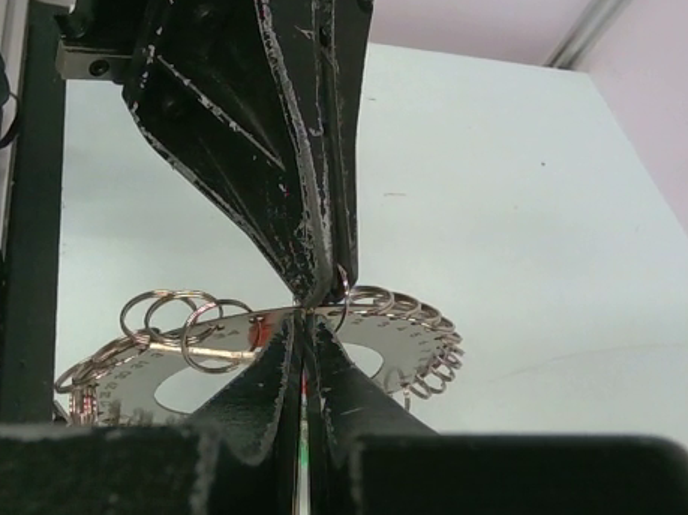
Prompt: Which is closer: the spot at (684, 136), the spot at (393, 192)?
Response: The spot at (393, 192).

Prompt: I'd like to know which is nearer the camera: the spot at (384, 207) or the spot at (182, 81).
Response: The spot at (182, 81).

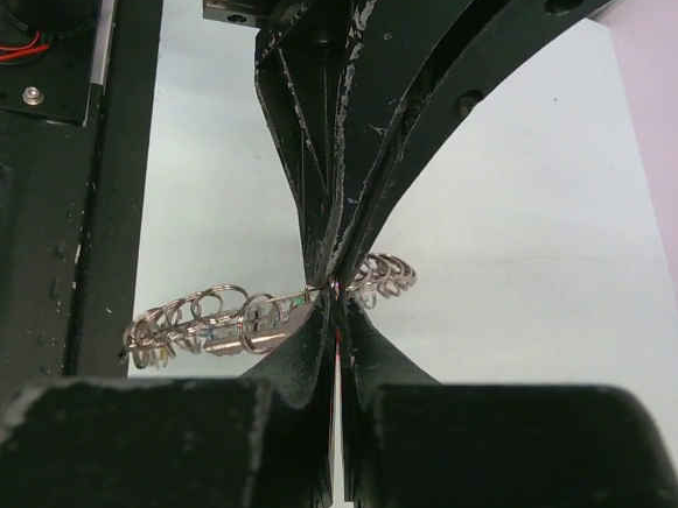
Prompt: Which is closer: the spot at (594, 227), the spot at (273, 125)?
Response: The spot at (273, 125).

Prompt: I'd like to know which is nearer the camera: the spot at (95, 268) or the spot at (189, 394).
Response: The spot at (189, 394).

